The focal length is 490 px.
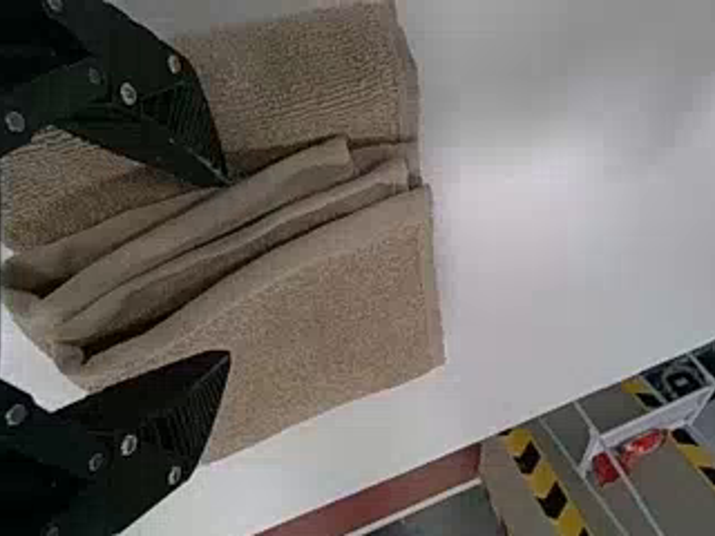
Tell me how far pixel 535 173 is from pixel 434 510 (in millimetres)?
3130

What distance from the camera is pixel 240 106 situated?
0.195 meters

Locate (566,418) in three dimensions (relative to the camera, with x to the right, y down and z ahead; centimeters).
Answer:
(90.7, 65.6, 202.4)

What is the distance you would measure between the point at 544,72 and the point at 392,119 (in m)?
0.107

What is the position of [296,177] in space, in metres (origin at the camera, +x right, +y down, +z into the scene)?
(-0.025, -0.038, 0.205)

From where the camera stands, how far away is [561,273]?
0.367 meters

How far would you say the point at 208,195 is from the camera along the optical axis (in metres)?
0.205

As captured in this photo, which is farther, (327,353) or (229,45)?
(327,353)

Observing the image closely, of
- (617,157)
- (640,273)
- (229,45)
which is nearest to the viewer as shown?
(229,45)

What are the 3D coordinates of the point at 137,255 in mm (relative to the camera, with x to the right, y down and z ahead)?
(-86, -5, 199)

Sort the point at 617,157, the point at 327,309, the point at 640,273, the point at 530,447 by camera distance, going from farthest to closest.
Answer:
the point at 530,447
the point at 640,273
the point at 617,157
the point at 327,309

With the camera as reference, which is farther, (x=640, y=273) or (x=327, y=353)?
(x=640, y=273)

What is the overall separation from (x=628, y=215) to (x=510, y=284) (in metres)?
0.105

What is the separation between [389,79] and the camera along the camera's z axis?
0.201 m

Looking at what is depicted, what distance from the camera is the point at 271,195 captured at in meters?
0.207

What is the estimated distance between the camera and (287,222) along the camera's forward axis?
215 millimetres

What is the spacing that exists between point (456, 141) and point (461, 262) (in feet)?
0.296

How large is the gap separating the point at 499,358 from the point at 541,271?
9.4cm

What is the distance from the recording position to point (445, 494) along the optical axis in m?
2.838

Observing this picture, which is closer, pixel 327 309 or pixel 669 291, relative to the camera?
pixel 327 309

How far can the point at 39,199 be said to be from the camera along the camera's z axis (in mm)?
189

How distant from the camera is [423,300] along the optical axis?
26.6 cm

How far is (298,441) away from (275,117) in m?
0.277
